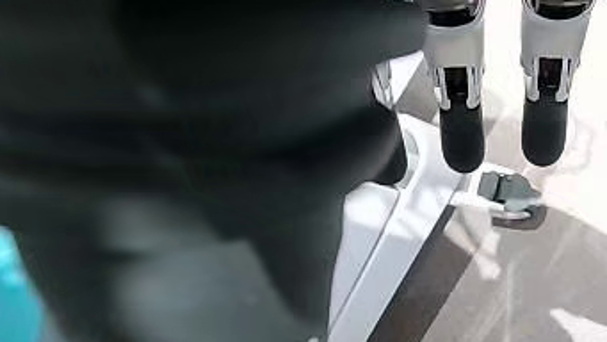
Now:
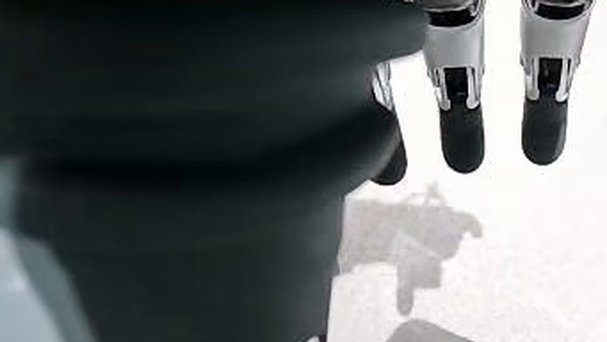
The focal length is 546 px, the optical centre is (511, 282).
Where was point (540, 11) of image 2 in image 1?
on the gripper
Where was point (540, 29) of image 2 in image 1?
on the gripper
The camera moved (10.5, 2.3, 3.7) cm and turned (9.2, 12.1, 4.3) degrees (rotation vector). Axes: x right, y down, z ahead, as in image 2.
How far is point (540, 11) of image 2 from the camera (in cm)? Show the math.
Match in image 1: it moves with the camera, so can't triangulate
Depth by eye ≈ 12.7 cm
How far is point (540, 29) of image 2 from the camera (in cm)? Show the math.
Match in image 1: it moves with the camera, so can't triangulate
Depth by eye ≈ 13.2 cm
